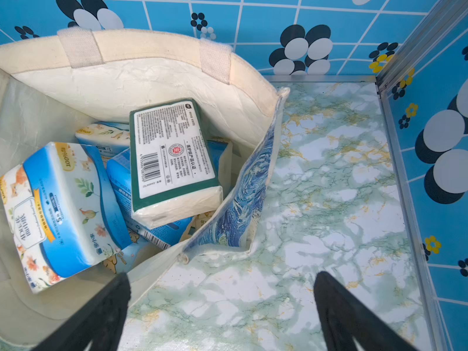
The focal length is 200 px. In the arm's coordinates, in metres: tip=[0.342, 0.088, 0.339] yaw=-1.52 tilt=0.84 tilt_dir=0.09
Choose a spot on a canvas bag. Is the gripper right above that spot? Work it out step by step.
Canvas bag: at (51, 84)
Going straight down, the gripper lands at: (224, 261)
Error right in the image ~ -0.216 m
Error up in the image ~ 0.194 m
Image right, in the arm's axes = (cos(yaw), sin(yaw)) = (cos(-1.52), sin(-1.52)) = (0.051, -0.999)
Image up, in the arm's axes = (-sin(yaw), cos(yaw)) = (0.999, 0.051)
Move = error right * image right + error up * image up = -0.216 * (0.051, -0.999) + 0.194 * (0.999, 0.051) = (0.183, 0.226) m
Target = tip + move = (0.342, 0.088) + (0.183, 0.226) = (0.525, 0.314) m
Distance to move = sqrt(0.183**2 + 0.226**2) = 0.291 m
Lined up (within 0.02 m)? 0.291 >= 0.02, so no
